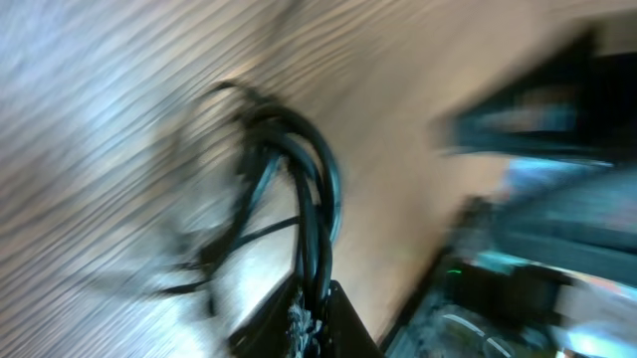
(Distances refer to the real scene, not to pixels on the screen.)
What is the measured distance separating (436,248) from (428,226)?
46mm

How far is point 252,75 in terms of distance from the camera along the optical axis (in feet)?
0.866

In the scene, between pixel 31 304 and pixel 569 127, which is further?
pixel 31 304

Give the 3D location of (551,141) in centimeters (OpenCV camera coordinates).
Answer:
(10.6, -1.7, 14.6)

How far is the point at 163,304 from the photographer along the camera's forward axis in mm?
239

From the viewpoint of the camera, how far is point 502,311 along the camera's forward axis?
360 mm

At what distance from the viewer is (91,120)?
0.199 metres

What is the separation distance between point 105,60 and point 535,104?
0.240 meters

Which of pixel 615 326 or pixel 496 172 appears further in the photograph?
pixel 496 172

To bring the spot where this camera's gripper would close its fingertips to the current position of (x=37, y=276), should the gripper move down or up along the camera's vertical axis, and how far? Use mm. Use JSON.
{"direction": "down", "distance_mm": 24}

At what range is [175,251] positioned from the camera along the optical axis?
0.788 ft

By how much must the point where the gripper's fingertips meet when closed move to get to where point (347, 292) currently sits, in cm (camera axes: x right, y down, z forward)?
(3.3, 9.6, 27.4)

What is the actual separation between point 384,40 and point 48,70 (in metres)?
0.304

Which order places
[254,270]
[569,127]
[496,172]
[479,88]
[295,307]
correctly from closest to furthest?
[295,307]
[569,127]
[254,270]
[479,88]
[496,172]

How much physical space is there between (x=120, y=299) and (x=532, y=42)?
30.90 inches

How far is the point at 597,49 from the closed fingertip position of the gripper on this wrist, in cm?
14.7

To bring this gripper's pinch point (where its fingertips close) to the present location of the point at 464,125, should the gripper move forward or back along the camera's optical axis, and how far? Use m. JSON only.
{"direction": "forward", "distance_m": 0.056}

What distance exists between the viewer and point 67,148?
0.193 m

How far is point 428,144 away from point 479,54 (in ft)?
0.631

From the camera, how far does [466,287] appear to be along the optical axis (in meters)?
0.410

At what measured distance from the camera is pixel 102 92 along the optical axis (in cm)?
20.0

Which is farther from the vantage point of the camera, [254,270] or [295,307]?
[254,270]

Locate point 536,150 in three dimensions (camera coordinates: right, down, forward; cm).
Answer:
(10.0, -1.3, 14.8)

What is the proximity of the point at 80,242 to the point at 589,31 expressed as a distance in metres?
0.287

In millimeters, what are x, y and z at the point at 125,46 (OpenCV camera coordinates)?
(-124, -86, 206)

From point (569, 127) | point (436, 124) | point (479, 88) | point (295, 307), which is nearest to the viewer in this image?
point (295, 307)

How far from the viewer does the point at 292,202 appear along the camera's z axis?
11.99 inches
